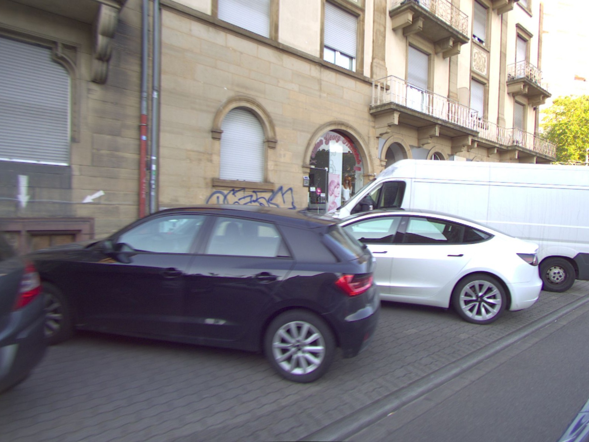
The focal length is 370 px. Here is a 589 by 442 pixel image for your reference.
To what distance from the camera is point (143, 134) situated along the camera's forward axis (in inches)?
308

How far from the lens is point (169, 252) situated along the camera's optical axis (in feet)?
11.1

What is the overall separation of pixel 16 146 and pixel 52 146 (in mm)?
538

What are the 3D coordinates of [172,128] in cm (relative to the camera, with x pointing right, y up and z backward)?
(-273, 199, -830)

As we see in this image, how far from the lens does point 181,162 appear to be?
334 inches

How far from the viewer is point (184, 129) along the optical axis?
8.49 meters

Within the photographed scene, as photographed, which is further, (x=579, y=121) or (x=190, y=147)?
(x=579, y=121)

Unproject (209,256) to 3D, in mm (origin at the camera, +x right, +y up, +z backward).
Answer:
(-752, -307, -3283)

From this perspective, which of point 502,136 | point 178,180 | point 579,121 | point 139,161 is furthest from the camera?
point 579,121

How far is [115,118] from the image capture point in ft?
25.0

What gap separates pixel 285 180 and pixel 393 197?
3782mm

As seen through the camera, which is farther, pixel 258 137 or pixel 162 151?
pixel 258 137

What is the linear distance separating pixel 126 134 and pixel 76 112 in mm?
930

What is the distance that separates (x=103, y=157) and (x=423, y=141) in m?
11.1

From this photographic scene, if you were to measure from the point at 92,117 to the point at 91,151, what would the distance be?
649mm

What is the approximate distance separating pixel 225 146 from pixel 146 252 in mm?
6267

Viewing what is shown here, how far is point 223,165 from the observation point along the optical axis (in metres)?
9.34

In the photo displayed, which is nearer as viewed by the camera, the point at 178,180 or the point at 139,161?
the point at 139,161

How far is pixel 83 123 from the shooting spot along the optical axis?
7.24 meters

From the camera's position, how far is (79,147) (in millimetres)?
7238

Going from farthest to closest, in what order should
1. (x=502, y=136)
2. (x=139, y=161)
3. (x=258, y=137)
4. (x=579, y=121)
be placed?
(x=579, y=121) → (x=502, y=136) → (x=258, y=137) → (x=139, y=161)

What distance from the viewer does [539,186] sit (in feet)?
22.3

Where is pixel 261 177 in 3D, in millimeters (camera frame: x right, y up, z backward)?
(-884, 1150, -10012)
